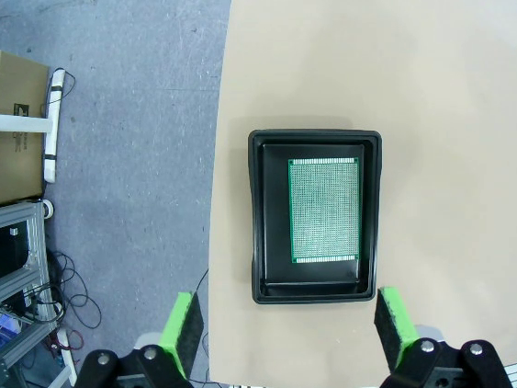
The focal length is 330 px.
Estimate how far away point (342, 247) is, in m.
0.38
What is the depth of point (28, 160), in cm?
107.6
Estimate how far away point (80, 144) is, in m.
1.19
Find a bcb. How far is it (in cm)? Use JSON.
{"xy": [324, 210], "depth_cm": 37.1}
